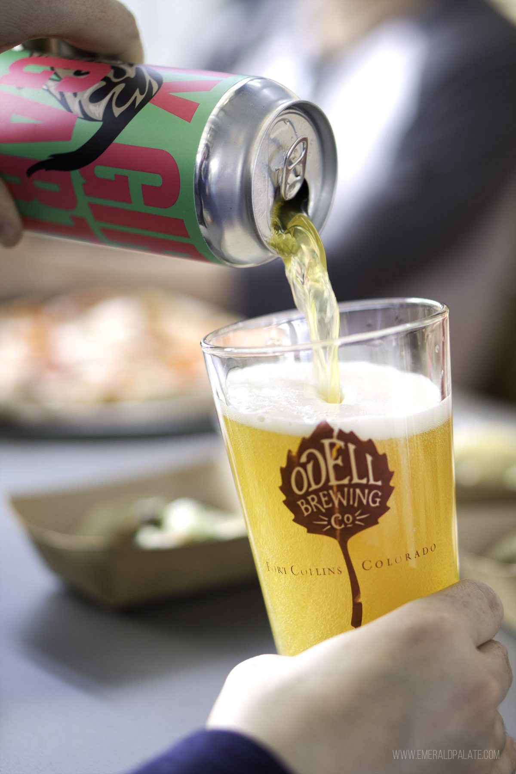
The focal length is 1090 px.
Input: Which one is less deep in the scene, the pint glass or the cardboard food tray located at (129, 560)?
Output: The pint glass.
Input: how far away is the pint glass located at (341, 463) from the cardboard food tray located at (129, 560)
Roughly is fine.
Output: Around 188 millimetres.
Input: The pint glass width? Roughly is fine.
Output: Around 78 millimetres.
